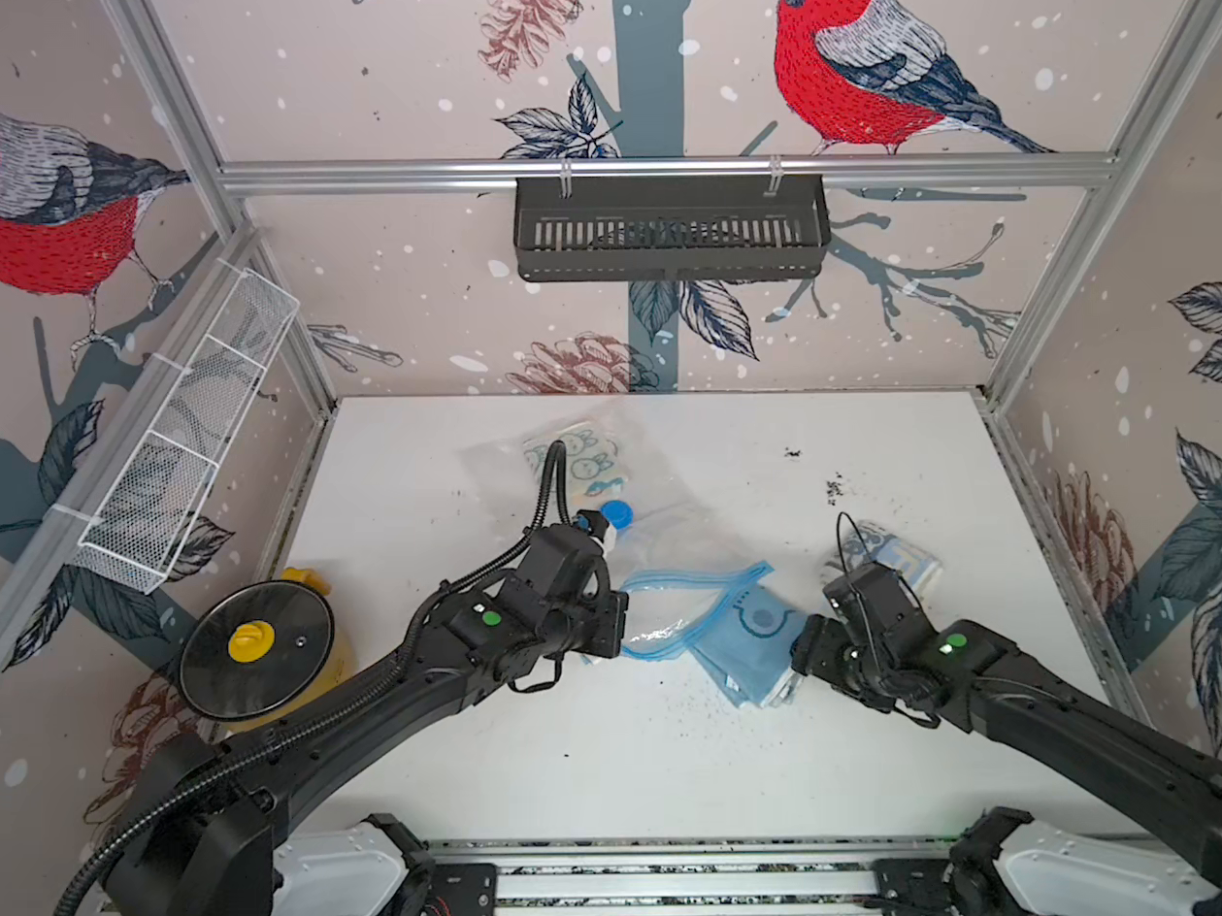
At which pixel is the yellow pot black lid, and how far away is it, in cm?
(256, 645), 79.1 cm
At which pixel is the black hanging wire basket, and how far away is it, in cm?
(567, 228), 95.4 cm
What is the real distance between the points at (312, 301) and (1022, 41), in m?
1.026
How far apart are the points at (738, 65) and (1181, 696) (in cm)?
94.2
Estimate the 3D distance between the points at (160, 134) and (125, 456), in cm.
43.6
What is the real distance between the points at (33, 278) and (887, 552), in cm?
103.7
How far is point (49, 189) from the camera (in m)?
0.707
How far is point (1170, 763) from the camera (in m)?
0.470
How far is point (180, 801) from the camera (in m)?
0.402
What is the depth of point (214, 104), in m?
0.891
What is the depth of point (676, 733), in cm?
86.6
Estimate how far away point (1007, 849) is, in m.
0.636
